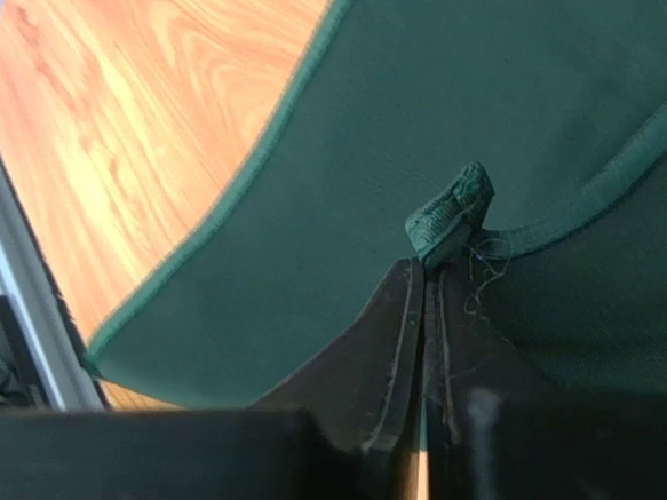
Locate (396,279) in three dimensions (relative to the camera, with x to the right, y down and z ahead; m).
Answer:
(0.012, 0.005, 0.132)

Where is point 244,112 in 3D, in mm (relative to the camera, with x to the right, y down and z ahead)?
(-34, -54, 292)

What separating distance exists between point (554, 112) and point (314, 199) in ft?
0.322

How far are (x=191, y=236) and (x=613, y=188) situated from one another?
0.605 feet

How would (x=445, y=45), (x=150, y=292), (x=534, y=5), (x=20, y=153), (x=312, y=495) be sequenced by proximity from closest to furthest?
(x=312, y=495) < (x=534, y=5) < (x=445, y=45) < (x=150, y=292) < (x=20, y=153)

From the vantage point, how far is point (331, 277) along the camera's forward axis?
0.249 m

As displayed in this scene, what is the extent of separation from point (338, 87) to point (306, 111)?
1.8cm

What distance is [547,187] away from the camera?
18.5 cm

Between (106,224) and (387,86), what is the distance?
0.202 metres

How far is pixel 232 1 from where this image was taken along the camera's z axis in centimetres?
30.0

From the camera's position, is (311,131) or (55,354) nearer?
(311,131)

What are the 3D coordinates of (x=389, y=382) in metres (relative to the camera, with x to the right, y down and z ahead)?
(0.007, 0.015, 0.087)

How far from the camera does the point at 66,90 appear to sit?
0.426m

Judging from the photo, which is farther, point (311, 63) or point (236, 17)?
point (236, 17)

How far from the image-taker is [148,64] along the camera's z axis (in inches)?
13.95

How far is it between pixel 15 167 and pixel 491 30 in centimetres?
36.9

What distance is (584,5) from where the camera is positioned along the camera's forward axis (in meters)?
0.176

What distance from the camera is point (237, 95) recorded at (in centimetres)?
29.6

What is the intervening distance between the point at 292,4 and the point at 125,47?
135 millimetres

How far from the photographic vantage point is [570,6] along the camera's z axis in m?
0.179

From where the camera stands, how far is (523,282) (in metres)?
0.187

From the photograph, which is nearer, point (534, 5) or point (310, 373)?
point (310, 373)

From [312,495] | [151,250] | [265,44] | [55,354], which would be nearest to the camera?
[312,495]
